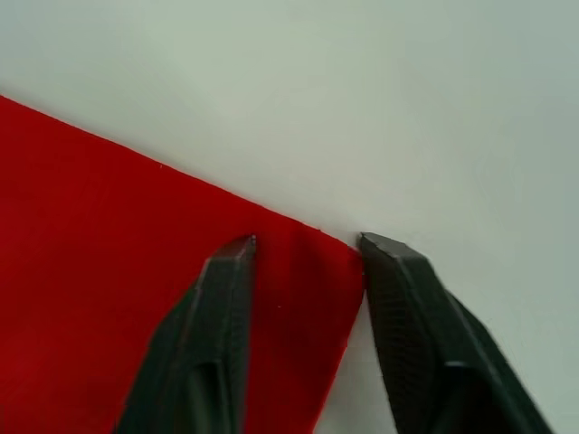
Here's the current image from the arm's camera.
* **greater camera distance (the surface at (227,259), the surface at (101,155)):** The surface at (101,155)
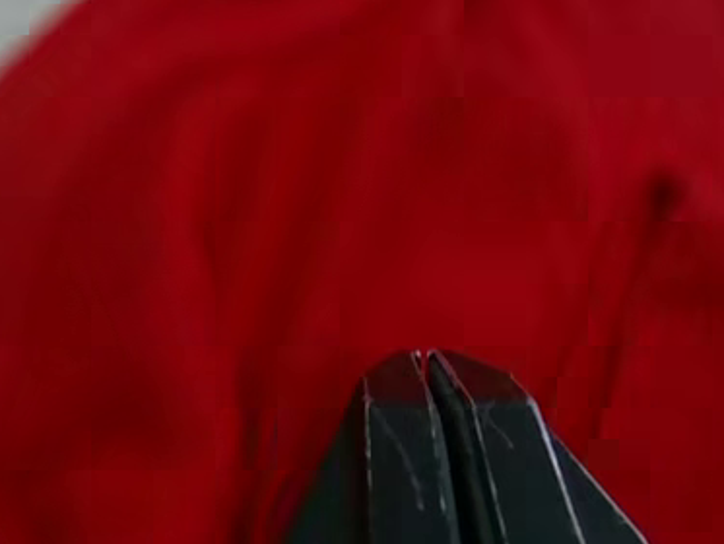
* **greater camera distance (the surface at (195,511), the surface at (713,271)):** The surface at (713,271)
